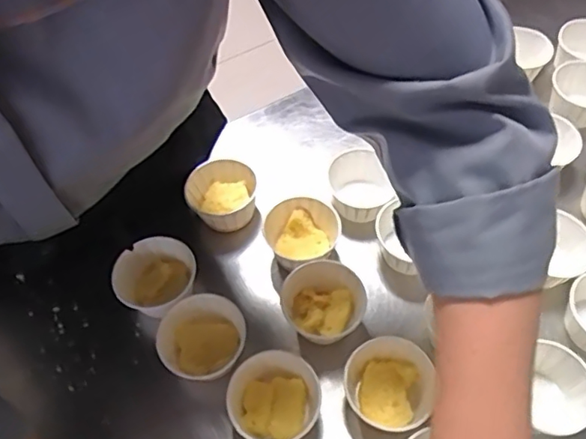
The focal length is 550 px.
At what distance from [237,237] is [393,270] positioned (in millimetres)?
148

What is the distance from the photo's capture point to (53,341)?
0.463 metres

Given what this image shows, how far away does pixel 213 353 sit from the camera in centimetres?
44.6

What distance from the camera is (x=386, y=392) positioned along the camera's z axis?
16.43 inches

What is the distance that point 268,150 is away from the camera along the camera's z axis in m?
0.594

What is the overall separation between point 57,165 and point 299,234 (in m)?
0.264

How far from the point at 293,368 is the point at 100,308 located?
0.593ft

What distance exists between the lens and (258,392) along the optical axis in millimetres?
424

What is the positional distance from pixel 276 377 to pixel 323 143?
254 millimetres

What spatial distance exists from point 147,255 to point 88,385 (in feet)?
0.380

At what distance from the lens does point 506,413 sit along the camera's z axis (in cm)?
27.4

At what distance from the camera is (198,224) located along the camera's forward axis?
512mm

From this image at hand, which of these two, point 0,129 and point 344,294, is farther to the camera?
point 344,294

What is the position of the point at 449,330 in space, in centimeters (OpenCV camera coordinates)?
(8.3, 5.9, 28.9)

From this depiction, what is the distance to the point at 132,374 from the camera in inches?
17.67

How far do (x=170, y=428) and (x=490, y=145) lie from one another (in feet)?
1.036

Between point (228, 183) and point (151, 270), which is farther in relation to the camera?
point (228, 183)

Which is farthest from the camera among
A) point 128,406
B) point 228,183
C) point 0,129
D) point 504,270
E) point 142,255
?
point 228,183

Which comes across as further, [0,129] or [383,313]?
[383,313]

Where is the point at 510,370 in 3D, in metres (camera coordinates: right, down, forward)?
(0.110, 0.076, 0.277)

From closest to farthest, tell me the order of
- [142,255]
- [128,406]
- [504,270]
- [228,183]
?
[504,270], [128,406], [142,255], [228,183]

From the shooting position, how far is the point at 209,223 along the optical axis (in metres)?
0.495

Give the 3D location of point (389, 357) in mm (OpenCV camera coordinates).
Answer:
(76, 109, 432)
